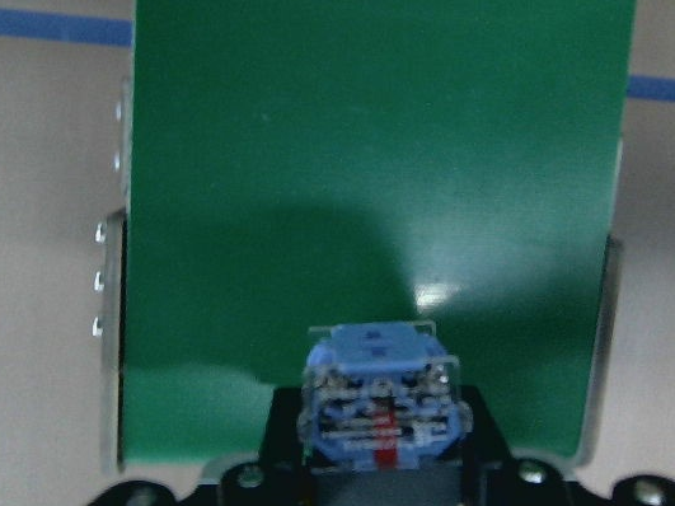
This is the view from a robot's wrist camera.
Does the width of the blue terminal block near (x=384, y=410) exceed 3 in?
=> no
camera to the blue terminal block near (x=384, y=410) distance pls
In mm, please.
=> 133 mm
